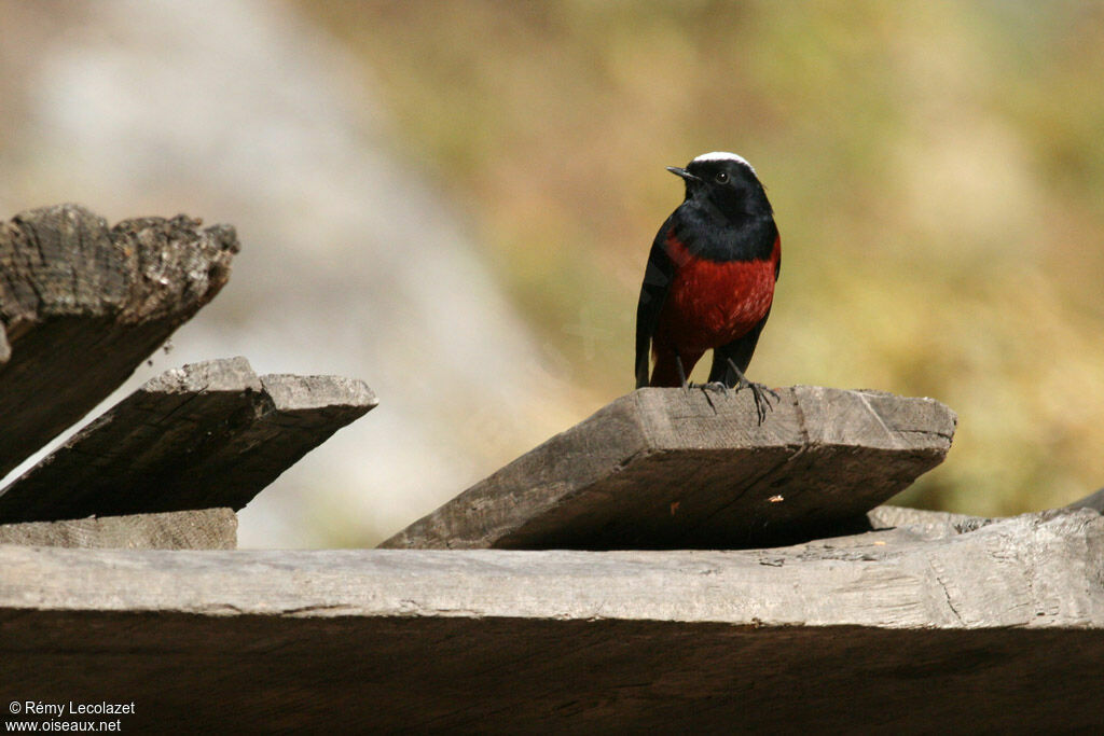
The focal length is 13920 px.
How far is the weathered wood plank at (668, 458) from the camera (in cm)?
718.4
